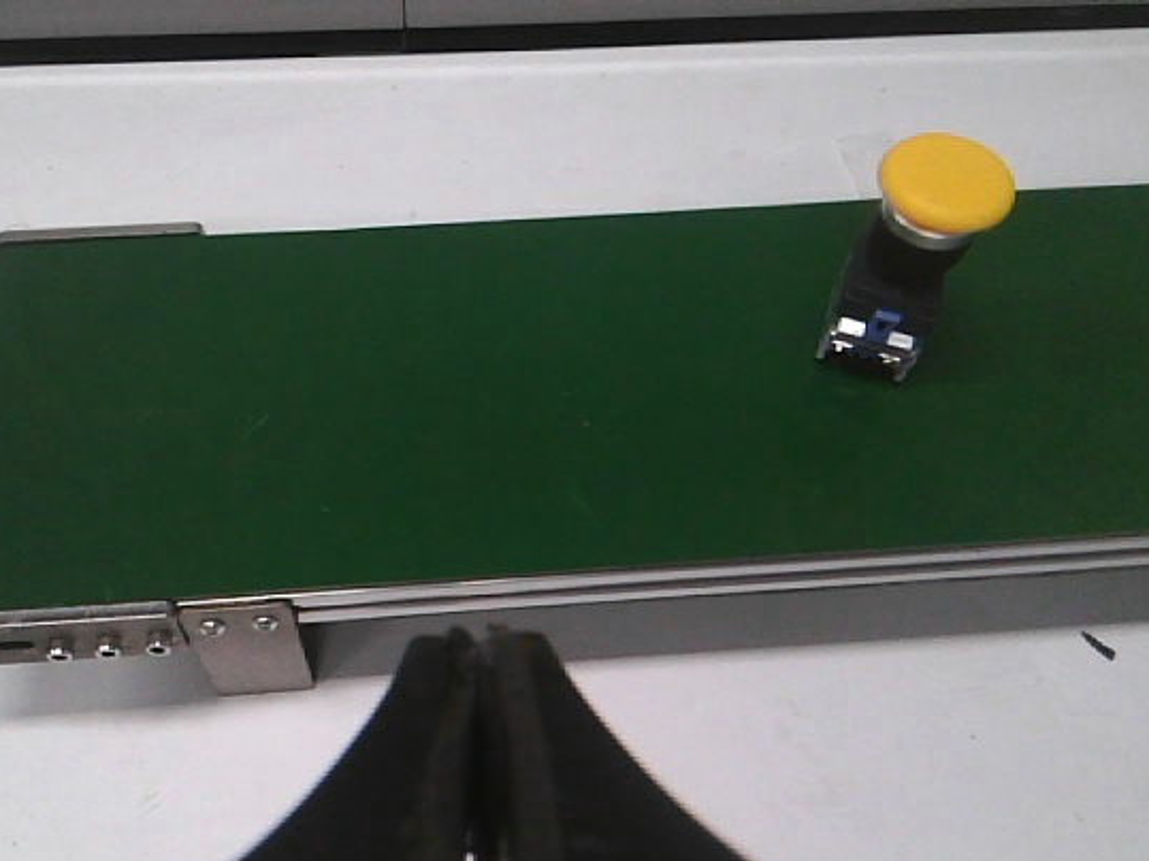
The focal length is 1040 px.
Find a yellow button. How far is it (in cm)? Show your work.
Position in the image: (945, 182)
Opposite edges: (881, 183), (1013, 183)
Size in pixels = 1013 - 881 = 132 px
Physical size: about 3.8 cm
Depth = focal length * physical size / size in pixels = 1040 * 3.8 / 132 = 29.9 cm
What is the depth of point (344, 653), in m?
0.38
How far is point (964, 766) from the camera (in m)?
0.36
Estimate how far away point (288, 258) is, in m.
0.38
